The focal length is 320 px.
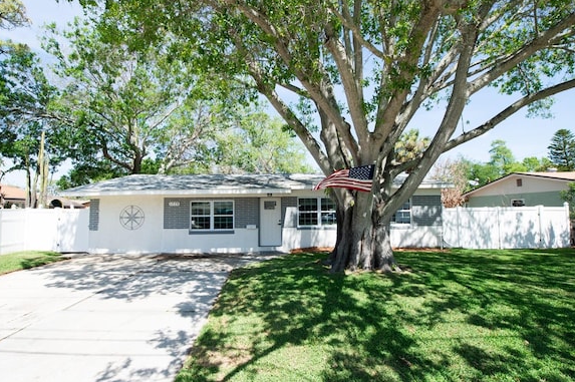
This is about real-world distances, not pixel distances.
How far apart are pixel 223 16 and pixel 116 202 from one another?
9.81 m

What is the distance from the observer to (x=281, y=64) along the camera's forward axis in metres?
8.14

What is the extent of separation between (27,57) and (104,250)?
12866 millimetres

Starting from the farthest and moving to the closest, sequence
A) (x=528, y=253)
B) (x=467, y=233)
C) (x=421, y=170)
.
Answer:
(x=467, y=233)
(x=528, y=253)
(x=421, y=170)

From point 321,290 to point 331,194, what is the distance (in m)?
3.40

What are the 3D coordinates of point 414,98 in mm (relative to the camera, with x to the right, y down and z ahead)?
(3101, -2245, 7798)

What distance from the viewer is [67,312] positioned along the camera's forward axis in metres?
5.69

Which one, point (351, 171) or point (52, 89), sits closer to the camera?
point (351, 171)

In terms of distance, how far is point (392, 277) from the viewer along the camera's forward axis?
23.8 feet

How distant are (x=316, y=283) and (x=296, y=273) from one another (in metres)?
1.21

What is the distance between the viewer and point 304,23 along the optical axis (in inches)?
259

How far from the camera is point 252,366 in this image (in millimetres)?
3718

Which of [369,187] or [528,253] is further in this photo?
[528,253]

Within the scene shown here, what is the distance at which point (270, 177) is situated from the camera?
15.6 m

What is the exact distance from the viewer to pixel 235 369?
367cm

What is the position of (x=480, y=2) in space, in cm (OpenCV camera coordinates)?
(485, -474, 814)

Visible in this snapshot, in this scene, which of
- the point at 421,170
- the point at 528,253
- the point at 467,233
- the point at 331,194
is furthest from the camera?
the point at 467,233

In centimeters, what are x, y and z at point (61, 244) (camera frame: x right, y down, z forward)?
(-979, 231, 1341)

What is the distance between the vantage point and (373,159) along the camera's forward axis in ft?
25.5

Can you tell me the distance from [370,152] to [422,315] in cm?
398

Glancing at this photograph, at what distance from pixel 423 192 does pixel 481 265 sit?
18.6 feet

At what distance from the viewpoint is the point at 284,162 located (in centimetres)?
3691

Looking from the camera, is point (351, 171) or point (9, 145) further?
point (9, 145)
